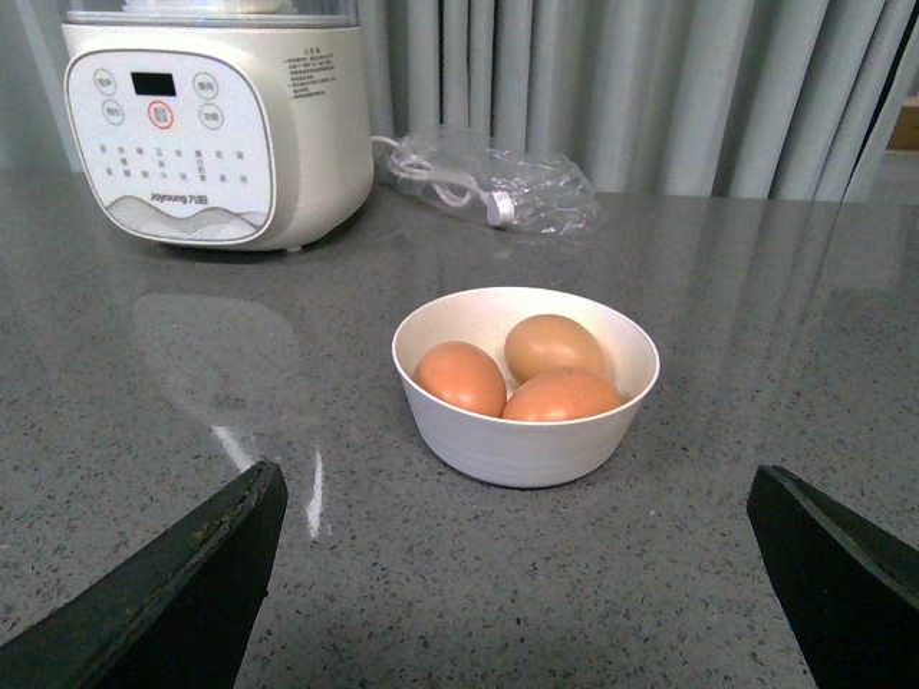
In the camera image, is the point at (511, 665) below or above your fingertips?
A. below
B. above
A
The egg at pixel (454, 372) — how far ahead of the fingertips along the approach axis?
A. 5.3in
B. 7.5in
A
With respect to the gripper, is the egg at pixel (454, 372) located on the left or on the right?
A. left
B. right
A
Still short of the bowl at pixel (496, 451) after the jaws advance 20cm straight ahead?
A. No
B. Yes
A
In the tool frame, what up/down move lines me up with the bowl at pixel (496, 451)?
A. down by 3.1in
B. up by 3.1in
A
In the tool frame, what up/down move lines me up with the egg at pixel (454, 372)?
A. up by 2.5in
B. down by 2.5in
B
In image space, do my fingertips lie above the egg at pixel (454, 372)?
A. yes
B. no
B
